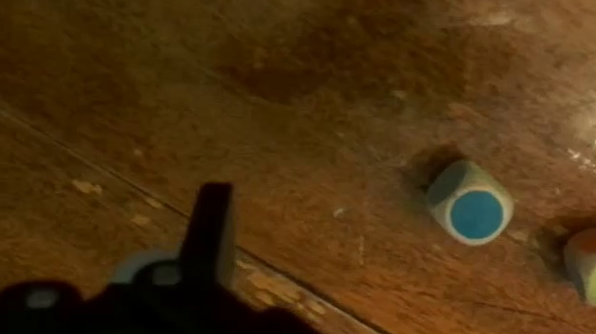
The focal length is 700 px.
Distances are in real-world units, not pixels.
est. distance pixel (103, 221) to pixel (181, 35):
70 millimetres.
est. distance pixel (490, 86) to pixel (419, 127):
25 millimetres.
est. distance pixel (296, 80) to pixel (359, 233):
56 millimetres.
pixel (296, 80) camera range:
217 millimetres.
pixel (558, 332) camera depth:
244 millimetres.
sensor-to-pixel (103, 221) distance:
235 millimetres.
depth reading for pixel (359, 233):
234 millimetres.
